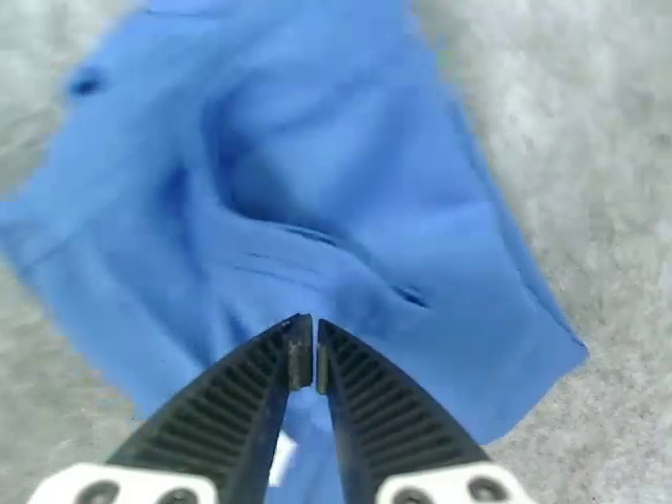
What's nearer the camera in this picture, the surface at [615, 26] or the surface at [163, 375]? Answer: The surface at [615, 26].
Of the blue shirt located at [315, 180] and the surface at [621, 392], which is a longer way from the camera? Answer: The surface at [621, 392].
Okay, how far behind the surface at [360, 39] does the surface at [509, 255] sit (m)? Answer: 0.022 meters.
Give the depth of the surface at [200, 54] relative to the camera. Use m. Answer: 0.135 meters.
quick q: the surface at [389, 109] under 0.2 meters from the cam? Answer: Yes.
